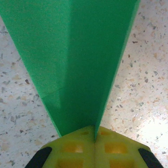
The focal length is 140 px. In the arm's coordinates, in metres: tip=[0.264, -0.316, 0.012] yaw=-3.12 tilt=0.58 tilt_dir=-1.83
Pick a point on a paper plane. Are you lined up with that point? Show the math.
Paper plane: pixel (71, 52)
Where the gripper would land: (93, 132)
Offset right in the picture ≈ -0.017 m
Offset up in the picture ≈ 0.056 m
Picture right, in the arm's axes = (cos(yaw), sin(yaw)) = (cos(-3.12), sin(-3.12)) = (-1.000, -0.022)
Picture up, in the arm's axes = (-sin(yaw), cos(yaw)) = (0.022, -1.000)
Move = offset right × picture right + offset up × picture up = -0.017 × (-1.000, -0.022) + 0.056 × (0.022, -1.000) = (0.018, -0.056) m
New position = tip + move = (0.264, -0.316) + (0.018, -0.056) = (0.282, -0.372) m
Length of the move = √(0.018² + (-0.056)²) = 0.059 m
Lined up (within 0.02 m)? 0.059 ≥ 0.02, so no
